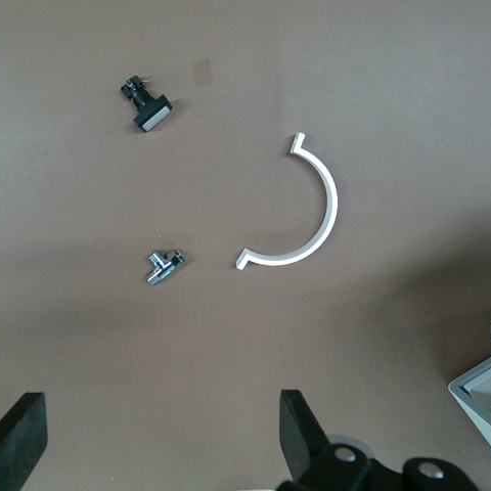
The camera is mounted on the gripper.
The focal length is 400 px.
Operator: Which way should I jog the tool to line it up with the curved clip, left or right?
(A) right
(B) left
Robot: (A) right
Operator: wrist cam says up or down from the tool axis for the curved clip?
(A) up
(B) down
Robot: (A) up
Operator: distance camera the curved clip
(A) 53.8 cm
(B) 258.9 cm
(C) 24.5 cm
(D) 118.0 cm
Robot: (A) 53.8 cm
